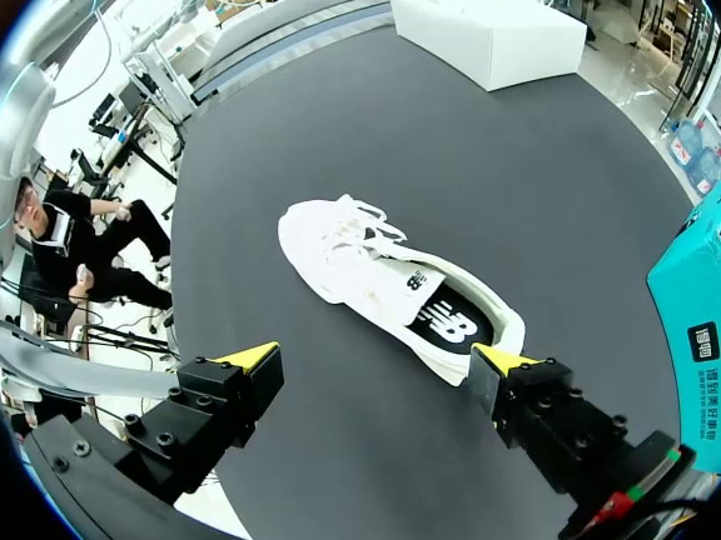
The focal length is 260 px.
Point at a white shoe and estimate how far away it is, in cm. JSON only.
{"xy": [339, 244], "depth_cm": 24.0}
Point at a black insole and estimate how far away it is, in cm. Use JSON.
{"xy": [448, 323], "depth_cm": 23.5}
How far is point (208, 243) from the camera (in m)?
0.387
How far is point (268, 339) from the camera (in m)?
0.303
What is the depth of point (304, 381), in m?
0.275
